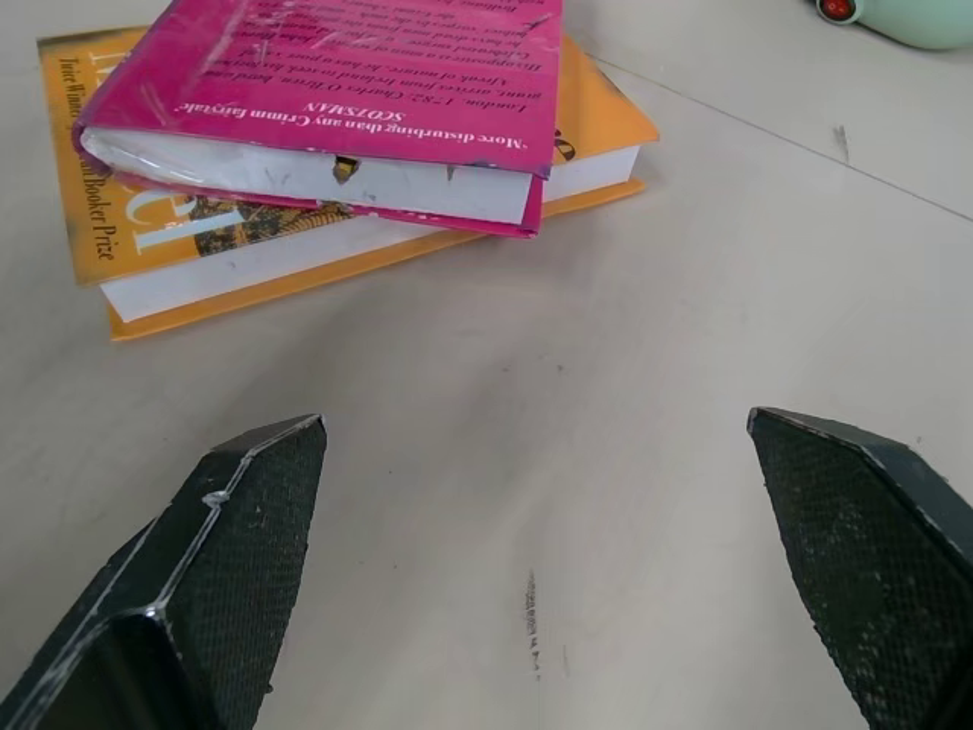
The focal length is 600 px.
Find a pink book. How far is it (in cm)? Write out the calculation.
Location: (386, 107)
Endpoints: (102, 86), (554, 119)
Apparent span = sqrt((554 - 102)^2 + (119 - 86)^2) = 453 px
Physical span: about 15.7 cm
Depth = focal length * physical span / apparent span = 600 * 15.7 / 453 = 20.8 cm
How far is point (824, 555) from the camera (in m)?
0.079
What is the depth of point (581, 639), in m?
0.168
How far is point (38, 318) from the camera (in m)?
0.215
